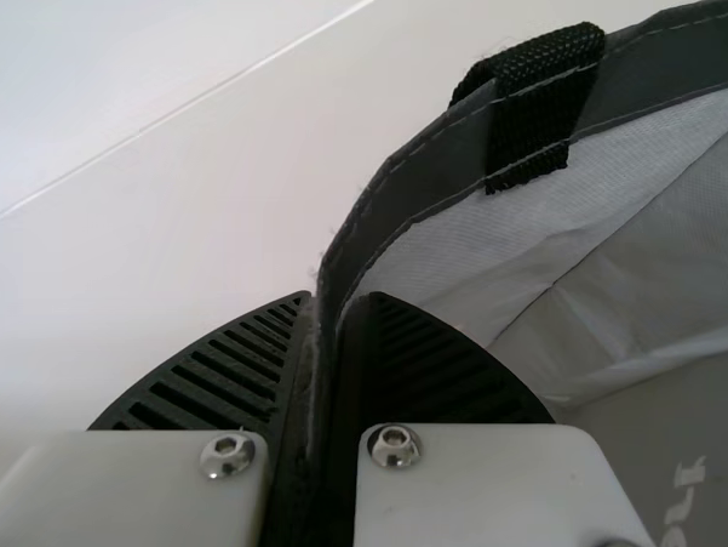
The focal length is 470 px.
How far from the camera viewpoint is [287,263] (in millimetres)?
493

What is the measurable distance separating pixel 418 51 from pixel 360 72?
47mm

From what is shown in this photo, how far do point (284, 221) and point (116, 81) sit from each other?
0.18 metres

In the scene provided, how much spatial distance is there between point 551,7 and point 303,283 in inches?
13.43

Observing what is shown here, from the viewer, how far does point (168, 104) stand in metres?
0.38

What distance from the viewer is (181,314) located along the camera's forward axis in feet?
1.72

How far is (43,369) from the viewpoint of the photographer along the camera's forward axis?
55.4cm

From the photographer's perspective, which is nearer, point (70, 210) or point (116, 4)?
point (116, 4)

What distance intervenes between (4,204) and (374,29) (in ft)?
1.17

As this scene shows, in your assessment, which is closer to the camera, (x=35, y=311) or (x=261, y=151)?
(x=261, y=151)

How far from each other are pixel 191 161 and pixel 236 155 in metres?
0.04

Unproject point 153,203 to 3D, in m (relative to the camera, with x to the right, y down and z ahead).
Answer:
(-0.187, -0.062, 0.420)

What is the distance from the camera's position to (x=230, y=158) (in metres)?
0.40

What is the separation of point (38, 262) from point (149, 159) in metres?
0.17

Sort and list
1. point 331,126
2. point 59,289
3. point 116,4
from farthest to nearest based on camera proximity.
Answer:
point 59,289 → point 331,126 → point 116,4

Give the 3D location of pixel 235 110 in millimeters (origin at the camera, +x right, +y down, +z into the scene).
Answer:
(-102, -129, 372)

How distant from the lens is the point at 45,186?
1.335 ft

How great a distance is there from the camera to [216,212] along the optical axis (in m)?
0.43

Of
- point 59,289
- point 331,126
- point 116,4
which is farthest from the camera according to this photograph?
point 59,289

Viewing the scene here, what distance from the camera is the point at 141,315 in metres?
0.52

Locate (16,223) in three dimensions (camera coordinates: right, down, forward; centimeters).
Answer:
(-30.5, -4.4, 41.5)

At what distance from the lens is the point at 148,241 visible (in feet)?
1.47

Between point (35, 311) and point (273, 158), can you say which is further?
point (35, 311)
